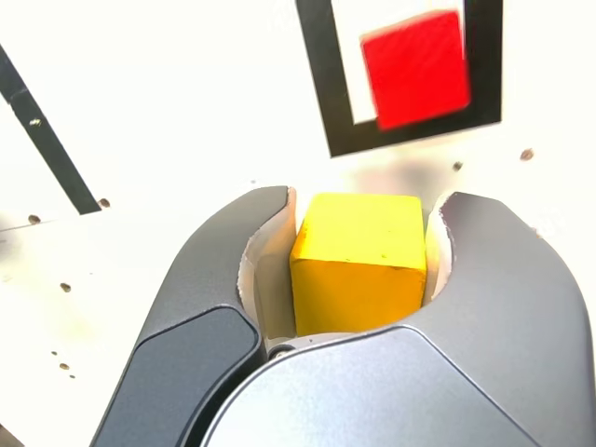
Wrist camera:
1. Depth-wise, the spot at pixel <243, 116> or the red cube @ <415, 69>: which comes first?
The red cube @ <415, 69> is closer to the camera.
2. What's the depth of the spot at pixel <16, 225> in this frame?
About 0.279 m from the camera.
3. Quick sanity check: the spot at pixel <22, 93> more than 0.4 m out from the camera?
no
4. what depth is the spot at pixel <80, 168> at
I'd say 0.246 m.
5. Check: the spot at pixel <103, 64> nearer than 0.5 m to camera?
yes
